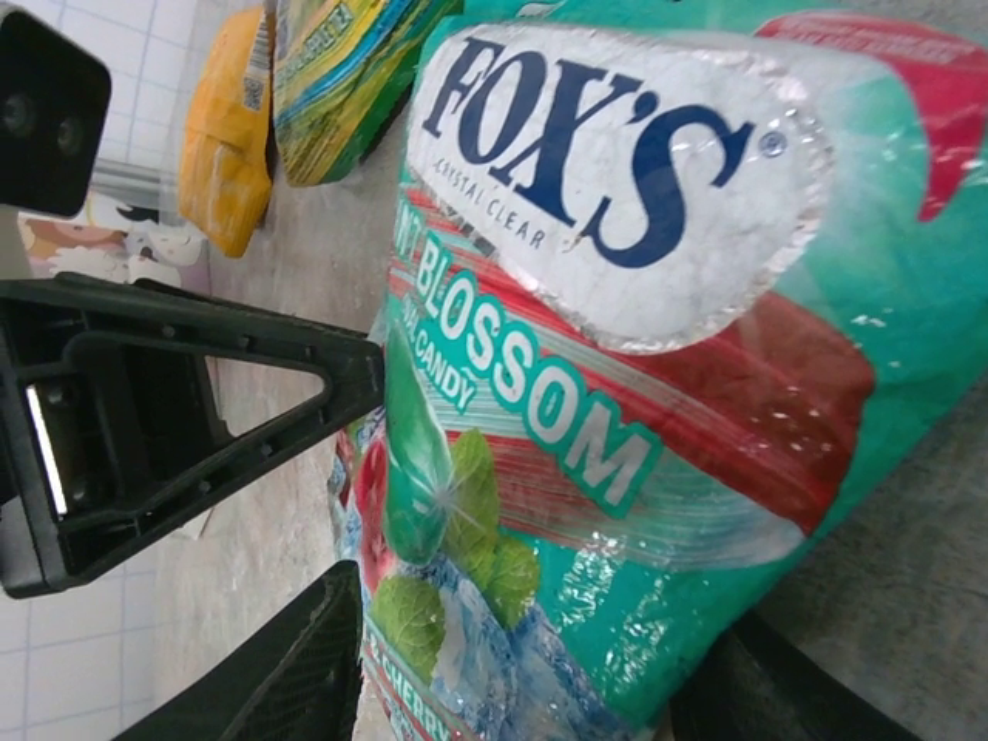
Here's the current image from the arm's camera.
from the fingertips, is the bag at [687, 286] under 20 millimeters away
no

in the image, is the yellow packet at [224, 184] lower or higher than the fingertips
higher

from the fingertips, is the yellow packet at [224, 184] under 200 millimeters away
no

